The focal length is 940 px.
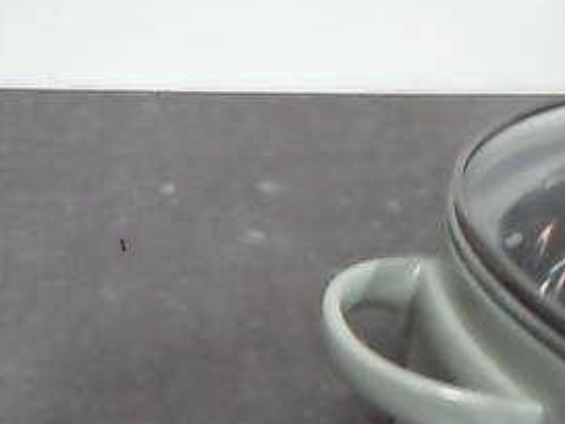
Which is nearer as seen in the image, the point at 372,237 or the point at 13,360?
the point at 13,360

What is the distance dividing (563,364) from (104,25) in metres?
0.629

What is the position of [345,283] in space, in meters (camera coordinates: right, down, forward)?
(0.017, 0.019, 0.248)

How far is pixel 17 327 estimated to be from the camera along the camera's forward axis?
447 millimetres

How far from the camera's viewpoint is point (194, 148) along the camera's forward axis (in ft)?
2.207

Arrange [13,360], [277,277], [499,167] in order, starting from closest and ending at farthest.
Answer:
[499,167], [13,360], [277,277]

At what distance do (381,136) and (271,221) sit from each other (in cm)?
17.7

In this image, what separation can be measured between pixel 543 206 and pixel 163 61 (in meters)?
0.519

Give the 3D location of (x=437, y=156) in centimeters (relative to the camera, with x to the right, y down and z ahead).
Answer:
(11.0, -3.8, 68.3)

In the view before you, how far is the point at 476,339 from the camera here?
8.98 inches

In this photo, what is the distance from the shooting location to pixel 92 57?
777 mm

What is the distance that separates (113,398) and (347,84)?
47.4cm

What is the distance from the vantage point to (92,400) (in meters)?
0.398

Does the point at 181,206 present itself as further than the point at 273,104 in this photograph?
No

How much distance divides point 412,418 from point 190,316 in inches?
10.49

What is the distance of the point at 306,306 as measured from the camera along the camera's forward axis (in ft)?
1.585

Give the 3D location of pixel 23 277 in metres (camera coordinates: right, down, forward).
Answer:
(-0.136, 0.034, 0.492)

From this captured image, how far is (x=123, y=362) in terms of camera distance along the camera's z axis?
1.393 feet

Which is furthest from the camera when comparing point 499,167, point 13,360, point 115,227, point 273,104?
point 273,104

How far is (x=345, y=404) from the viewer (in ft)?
1.334

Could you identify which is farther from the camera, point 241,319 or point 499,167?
point 241,319

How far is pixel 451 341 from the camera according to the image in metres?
0.233

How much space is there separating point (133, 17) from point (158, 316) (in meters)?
0.372
